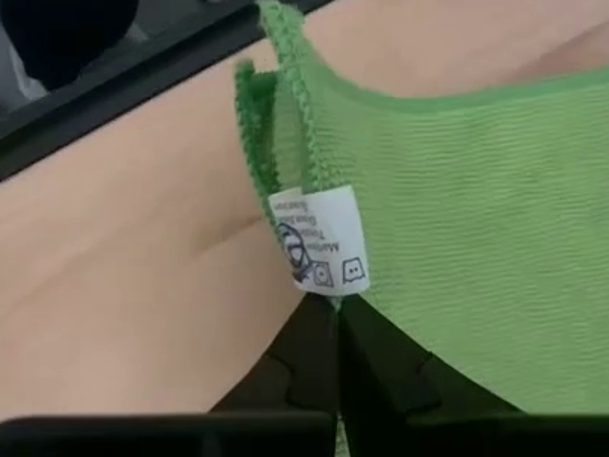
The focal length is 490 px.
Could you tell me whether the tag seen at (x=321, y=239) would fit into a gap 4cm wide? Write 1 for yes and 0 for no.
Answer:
1
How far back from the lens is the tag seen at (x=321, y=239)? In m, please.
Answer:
approximately 0.10m
